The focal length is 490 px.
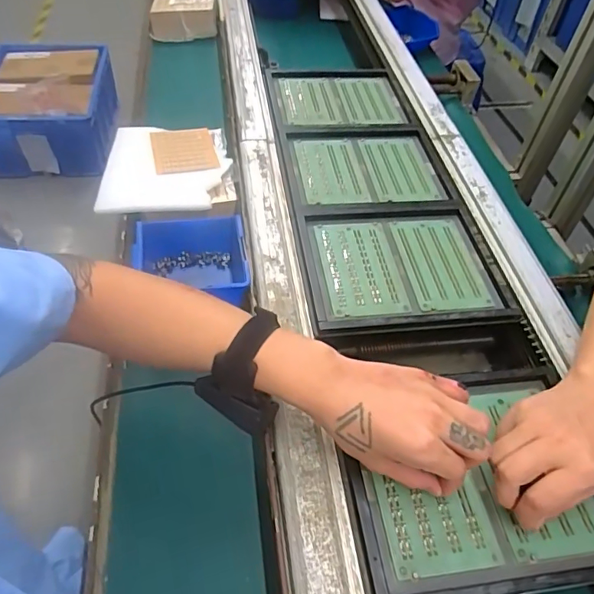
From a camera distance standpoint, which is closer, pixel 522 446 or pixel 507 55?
pixel 522 446

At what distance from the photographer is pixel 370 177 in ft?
2.210

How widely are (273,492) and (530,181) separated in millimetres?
740

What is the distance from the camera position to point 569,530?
396 mm

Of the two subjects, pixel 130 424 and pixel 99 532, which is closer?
pixel 99 532

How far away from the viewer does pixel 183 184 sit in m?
0.652

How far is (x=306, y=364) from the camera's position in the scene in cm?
37.5

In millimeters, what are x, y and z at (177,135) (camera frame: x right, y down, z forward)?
(-178, -239, 731)

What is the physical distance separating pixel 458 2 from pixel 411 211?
0.943m

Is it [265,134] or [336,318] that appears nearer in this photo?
[336,318]

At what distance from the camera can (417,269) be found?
0.570m

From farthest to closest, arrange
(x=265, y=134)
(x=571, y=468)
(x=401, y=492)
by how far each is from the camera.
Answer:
(x=265, y=134), (x=401, y=492), (x=571, y=468)

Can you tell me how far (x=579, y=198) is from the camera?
2.486ft

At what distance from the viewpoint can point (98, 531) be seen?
1.332 feet

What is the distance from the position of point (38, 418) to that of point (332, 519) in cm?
114.9

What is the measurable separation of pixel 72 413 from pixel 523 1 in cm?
266.3

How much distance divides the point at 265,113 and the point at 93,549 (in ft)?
1.974

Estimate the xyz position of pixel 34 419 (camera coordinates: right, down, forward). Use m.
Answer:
(-0.679, 0.316, 1.276)

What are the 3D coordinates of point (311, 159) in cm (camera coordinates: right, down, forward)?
(2.1, -19.1, 68.4)

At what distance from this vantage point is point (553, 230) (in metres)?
0.789

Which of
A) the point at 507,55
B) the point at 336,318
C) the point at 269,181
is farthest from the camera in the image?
the point at 507,55

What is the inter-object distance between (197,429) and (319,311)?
0.587 ft

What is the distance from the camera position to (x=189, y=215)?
24.40 inches
